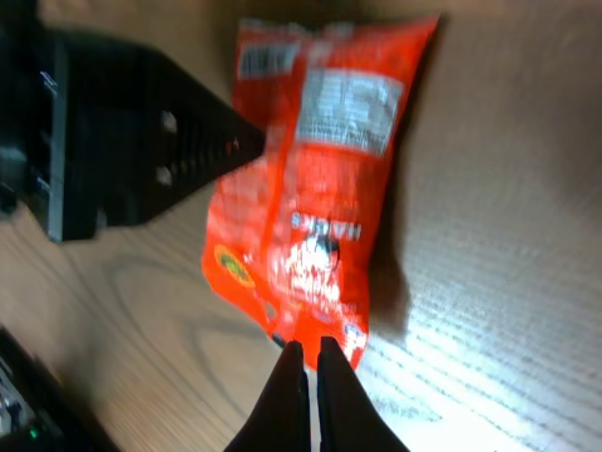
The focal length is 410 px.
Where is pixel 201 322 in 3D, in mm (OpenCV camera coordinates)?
(-69, 67, 283)

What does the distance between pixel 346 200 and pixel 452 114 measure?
0.06 meters

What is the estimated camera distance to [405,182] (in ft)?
0.63

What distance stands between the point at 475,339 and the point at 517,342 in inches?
0.64

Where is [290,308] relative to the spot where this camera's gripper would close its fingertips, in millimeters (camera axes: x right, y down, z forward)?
(-5, 5, 102)

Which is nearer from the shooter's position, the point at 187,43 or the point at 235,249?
the point at 235,249

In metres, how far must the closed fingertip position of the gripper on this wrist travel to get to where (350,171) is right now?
0.10

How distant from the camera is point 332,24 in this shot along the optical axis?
208mm

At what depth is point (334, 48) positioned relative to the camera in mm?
179

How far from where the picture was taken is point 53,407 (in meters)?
0.41

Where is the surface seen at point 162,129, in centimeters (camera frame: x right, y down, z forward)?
(-5.0, -3.5, 14.6)

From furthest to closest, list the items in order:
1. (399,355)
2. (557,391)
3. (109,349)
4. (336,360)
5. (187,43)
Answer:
(109,349) → (187,43) → (399,355) → (557,391) → (336,360)

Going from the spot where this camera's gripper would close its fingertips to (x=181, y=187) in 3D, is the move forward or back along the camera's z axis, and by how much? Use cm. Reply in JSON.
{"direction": "forward", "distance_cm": 7.2}

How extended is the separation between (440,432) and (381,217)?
4.07 inches

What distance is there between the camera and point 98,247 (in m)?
0.36

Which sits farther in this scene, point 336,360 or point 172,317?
point 172,317

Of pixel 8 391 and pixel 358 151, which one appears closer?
pixel 358 151

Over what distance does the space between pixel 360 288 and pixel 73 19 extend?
0.36m

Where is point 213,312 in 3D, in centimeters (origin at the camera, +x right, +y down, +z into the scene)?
(-5.9, 5.8, 27.4)

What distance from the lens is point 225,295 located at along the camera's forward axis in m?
0.24

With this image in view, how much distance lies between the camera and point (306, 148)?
0.18 metres

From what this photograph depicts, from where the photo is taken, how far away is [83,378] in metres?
0.39

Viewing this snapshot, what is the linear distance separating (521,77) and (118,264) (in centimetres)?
31.4

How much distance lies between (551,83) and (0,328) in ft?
2.03

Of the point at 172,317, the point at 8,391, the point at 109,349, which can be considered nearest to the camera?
the point at 172,317

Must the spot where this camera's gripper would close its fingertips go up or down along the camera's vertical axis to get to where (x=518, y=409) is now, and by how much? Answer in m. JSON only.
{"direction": "down", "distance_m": 0.042}

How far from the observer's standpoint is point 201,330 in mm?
283
